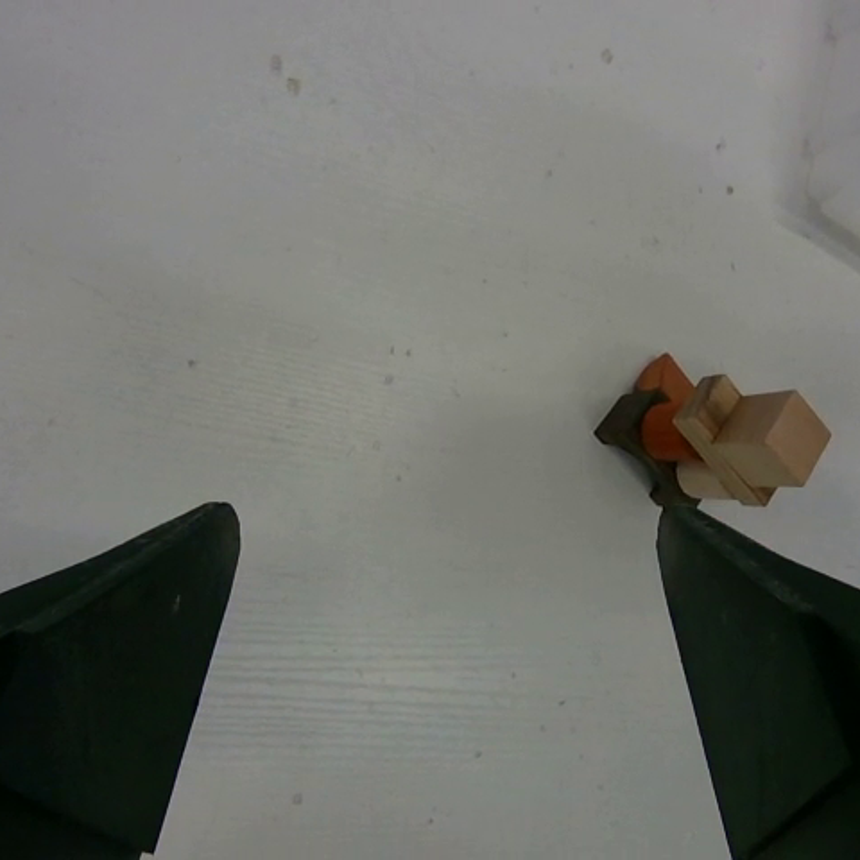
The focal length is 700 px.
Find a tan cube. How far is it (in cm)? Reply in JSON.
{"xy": [776, 438], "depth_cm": 28.9}
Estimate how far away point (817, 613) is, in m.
0.08
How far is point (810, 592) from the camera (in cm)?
9.2
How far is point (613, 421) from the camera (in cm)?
36.4
